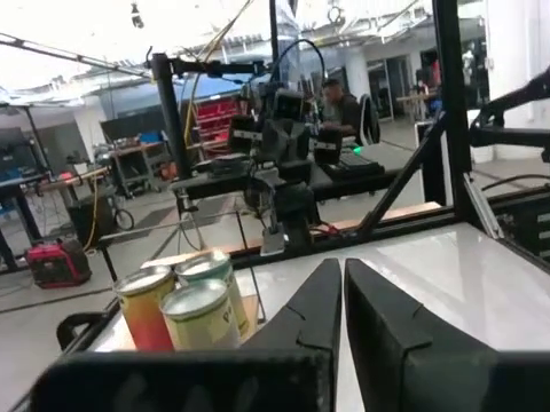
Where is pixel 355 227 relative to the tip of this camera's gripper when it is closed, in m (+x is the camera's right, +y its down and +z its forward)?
(0.164, 0.028, 0.722)

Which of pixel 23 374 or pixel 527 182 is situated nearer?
pixel 527 182

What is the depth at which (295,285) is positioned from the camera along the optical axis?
659 mm

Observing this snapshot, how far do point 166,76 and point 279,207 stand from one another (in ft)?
2.072

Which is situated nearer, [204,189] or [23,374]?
[204,189]

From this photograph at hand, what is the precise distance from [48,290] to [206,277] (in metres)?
3.702

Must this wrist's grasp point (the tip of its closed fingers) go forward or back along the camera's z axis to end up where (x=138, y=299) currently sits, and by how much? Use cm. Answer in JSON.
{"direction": "forward", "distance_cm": 33.5}

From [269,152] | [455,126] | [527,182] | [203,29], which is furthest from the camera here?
[203,29]

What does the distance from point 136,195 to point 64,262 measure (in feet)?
6.517

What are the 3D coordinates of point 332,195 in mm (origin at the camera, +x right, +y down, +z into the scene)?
(179, -33, 1132)

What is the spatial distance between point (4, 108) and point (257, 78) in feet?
15.280

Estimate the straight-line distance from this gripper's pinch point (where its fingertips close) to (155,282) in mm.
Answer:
378

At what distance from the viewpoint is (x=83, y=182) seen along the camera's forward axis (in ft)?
15.019

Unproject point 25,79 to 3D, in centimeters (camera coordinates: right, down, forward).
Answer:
(-295.3, -150.6, 467.5)

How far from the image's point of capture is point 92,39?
4.513m

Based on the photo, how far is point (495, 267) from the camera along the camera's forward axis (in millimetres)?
556

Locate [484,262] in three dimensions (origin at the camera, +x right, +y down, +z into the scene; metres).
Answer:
(0.342, 0.093, 0.576)

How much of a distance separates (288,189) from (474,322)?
0.428 meters

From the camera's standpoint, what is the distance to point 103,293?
3174mm

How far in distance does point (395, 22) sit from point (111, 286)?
4156mm

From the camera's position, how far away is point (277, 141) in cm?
58.1

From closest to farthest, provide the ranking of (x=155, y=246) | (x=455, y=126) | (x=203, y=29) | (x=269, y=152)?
(x=269, y=152), (x=455, y=126), (x=155, y=246), (x=203, y=29)

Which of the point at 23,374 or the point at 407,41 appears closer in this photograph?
the point at 23,374

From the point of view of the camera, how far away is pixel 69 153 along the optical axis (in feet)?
15.880

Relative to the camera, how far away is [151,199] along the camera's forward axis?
5311 mm

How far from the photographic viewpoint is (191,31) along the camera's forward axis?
14.759ft

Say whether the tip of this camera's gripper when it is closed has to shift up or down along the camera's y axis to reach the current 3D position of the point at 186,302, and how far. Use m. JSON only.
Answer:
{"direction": "down", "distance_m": 0.077}
